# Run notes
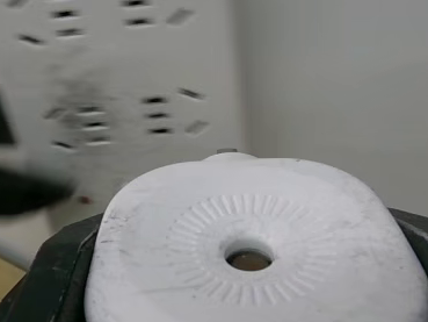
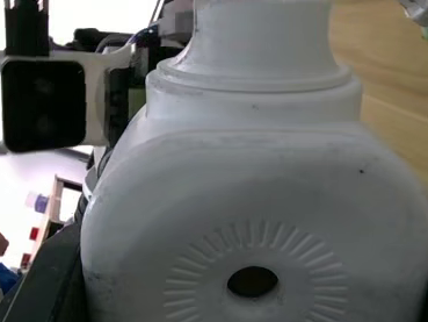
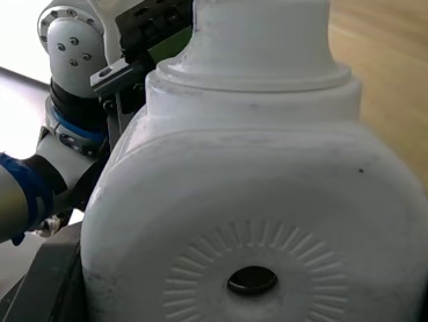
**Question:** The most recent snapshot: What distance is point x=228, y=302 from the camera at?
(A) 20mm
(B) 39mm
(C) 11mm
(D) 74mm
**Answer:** D

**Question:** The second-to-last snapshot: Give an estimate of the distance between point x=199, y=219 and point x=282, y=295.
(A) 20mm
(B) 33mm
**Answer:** A

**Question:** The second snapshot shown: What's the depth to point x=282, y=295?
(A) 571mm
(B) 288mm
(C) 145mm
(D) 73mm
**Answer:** D

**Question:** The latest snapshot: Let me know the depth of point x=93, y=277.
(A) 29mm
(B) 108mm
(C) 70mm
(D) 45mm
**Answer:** C

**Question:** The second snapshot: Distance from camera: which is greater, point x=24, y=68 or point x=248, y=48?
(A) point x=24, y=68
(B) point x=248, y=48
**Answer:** A

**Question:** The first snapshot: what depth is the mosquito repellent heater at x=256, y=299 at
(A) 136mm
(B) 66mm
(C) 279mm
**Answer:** B

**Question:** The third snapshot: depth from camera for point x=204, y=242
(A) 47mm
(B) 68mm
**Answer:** B

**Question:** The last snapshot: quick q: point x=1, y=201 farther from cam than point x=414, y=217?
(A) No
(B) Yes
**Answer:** B

